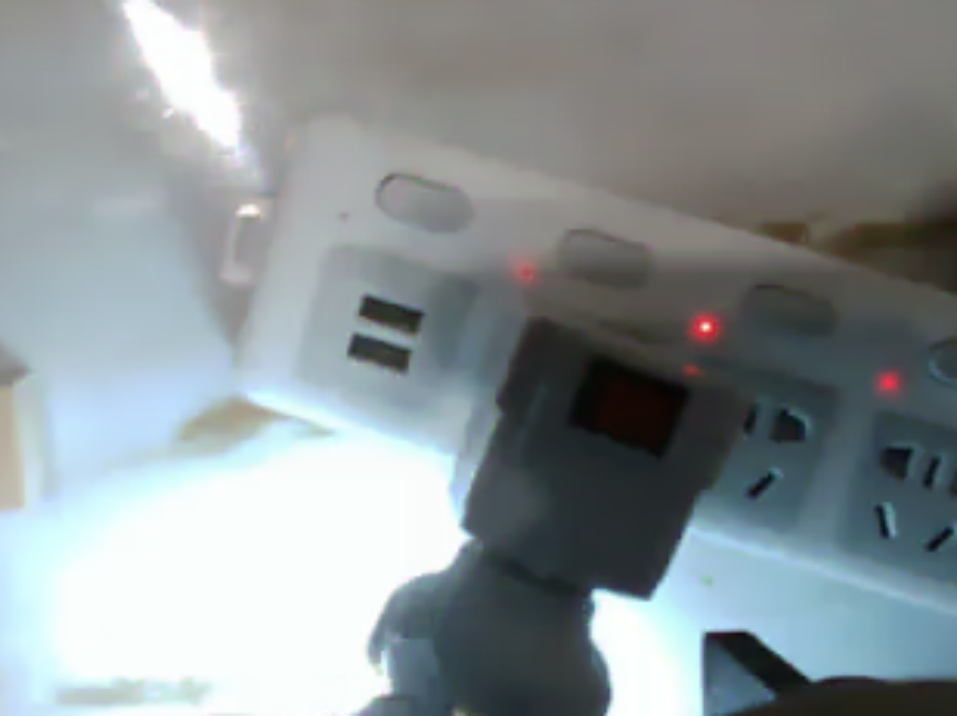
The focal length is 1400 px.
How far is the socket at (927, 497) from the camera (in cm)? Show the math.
Real size ≈ 3.0 cm
Edges: (907, 568), (947, 428)
Size in pixels = √((947 − 907)² + (568 − 428)²) = 146 px
Distance = focal length × real size ÷ size in pixels = 1400 × 3.0 ÷ 146 = 28.8 cm
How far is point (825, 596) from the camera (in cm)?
34.9
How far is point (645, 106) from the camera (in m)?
0.341
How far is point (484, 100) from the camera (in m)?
0.341
